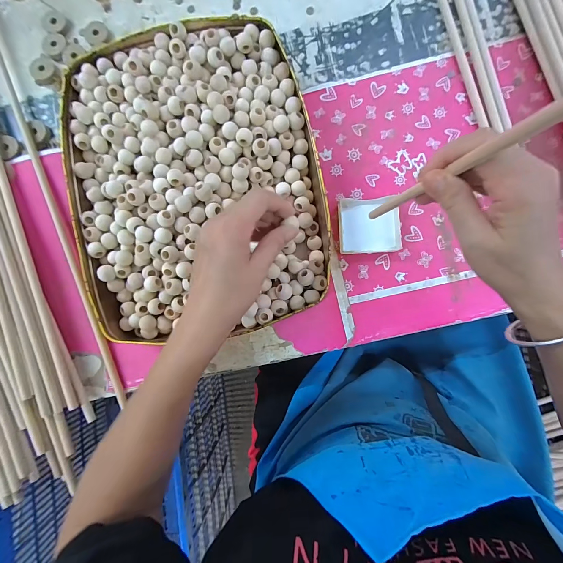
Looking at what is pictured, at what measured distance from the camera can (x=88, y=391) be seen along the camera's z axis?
0.38 meters

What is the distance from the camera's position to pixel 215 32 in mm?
335

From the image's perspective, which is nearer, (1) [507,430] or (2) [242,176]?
(2) [242,176]

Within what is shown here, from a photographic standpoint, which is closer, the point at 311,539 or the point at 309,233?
the point at 311,539

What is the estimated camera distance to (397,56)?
0.39 metres

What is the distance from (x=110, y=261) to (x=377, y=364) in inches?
15.91

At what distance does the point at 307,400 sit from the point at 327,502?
17.5 centimetres

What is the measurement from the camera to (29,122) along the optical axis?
1.304 feet

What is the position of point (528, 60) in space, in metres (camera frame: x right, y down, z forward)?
(0.325, -0.290, 0.373)

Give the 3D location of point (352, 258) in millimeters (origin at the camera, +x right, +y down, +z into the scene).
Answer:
(95, -30, 380)

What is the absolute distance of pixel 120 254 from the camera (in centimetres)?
33.4

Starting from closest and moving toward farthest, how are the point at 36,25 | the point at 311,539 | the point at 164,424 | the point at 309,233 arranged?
the point at 311,539 → the point at 164,424 → the point at 309,233 → the point at 36,25

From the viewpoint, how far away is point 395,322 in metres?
0.38

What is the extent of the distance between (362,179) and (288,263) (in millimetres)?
157

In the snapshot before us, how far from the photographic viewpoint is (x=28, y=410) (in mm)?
359

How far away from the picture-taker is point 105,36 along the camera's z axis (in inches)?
15.93

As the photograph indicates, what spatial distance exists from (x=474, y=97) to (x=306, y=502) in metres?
0.50

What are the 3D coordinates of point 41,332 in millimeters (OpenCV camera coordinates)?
(-309, 65, 367)

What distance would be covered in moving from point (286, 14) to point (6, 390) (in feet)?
2.04

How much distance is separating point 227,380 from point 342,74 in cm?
95.9

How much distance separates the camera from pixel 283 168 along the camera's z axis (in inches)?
13.95

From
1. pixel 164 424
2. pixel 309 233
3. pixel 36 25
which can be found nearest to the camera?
pixel 164 424

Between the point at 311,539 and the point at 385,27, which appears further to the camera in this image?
the point at 385,27
